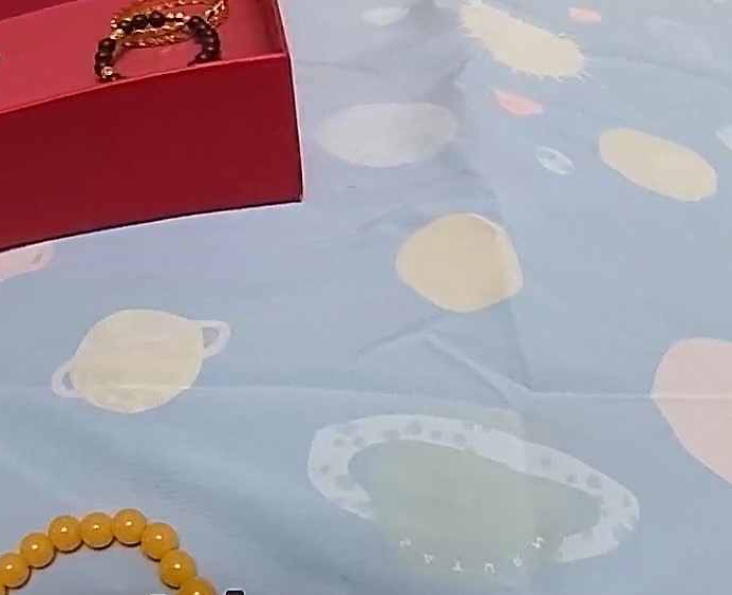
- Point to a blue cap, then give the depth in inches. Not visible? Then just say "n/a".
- n/a
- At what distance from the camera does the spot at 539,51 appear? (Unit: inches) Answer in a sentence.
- From the lens, the spot at 539,51 is about 10.9 in away.
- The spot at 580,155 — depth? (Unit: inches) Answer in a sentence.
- The photo places the spot at 580,155 at a depth of 8.7 in.
